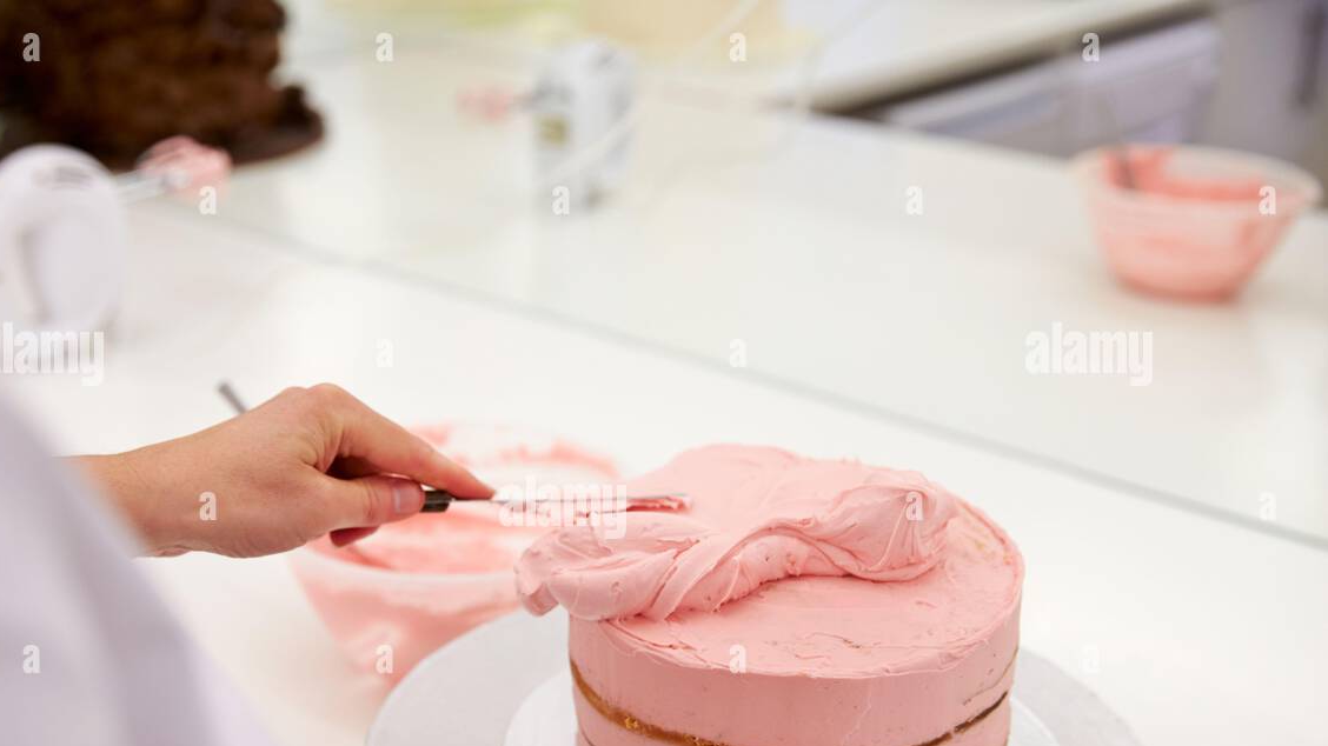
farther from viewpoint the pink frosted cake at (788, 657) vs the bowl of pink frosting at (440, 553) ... bowl of pink frosting
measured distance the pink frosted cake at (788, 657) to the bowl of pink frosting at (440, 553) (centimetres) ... 28
